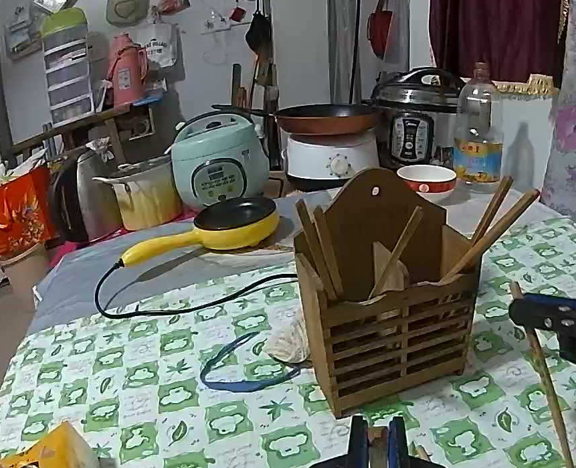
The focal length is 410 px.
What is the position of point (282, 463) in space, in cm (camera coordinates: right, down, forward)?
(-1.1, 18.5, 30.0)

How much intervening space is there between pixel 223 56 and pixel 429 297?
2.275 metres

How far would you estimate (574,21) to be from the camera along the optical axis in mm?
580

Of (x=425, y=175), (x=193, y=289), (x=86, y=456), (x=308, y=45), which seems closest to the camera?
(x=86, y=456)

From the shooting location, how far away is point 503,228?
0.283m

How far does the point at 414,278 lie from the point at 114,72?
1.951 meters

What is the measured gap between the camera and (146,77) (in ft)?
6.620

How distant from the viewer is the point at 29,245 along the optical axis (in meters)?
1.638

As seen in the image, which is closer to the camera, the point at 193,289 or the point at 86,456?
the point at 86,456

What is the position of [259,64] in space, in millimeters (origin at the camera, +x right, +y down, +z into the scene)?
(-198, -973, 2228)

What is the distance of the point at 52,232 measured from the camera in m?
1.663

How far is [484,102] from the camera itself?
792 mm

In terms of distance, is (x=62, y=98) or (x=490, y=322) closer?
(x=490, y=322)

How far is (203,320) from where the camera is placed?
1.648 feet

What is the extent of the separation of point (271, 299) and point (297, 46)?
6.516 feet

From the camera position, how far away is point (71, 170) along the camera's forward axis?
89.7cm

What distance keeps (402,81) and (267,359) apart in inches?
33.47
